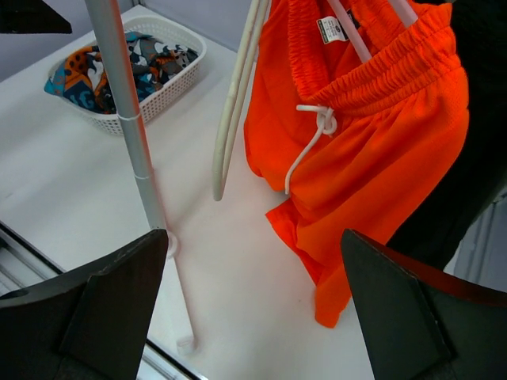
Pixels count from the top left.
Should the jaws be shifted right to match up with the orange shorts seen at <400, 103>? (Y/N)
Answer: Y
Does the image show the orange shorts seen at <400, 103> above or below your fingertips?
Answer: above
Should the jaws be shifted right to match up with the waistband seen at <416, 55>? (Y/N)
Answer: Y
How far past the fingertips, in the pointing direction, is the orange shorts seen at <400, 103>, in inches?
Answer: around 5.2 inches
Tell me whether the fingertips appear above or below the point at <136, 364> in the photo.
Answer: above
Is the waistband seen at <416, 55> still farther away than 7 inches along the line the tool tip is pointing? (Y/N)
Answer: N
